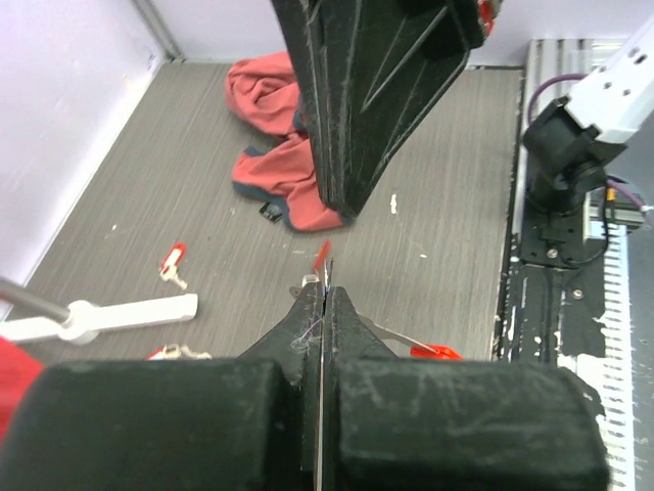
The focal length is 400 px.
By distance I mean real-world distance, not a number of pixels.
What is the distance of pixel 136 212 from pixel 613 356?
691mm

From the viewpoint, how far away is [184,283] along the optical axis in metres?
0.58

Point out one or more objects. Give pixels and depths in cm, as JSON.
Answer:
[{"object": "crumpled red cloth", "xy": [268, 165], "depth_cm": 60.3}]

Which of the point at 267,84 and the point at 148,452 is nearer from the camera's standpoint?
the point at 148,452

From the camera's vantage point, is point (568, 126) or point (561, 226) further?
point (561, 226)

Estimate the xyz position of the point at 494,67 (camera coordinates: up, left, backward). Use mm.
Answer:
(309, -286, -681)

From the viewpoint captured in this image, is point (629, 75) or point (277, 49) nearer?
point (629, 75)

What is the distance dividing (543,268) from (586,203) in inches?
4.26

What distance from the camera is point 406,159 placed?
601 mm

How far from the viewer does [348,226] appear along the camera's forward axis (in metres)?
0.57

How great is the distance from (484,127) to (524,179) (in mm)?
111

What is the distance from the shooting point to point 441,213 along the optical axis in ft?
1.79

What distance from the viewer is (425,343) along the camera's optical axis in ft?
1.55

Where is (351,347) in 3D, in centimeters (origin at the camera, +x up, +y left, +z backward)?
(-2.2, -0.5, -8.8)

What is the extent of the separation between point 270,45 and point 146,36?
263 millimetres

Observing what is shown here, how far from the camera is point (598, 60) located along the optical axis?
60.3 cm

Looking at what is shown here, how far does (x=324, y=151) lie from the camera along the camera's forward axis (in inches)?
5.56

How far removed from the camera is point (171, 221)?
63.8cm
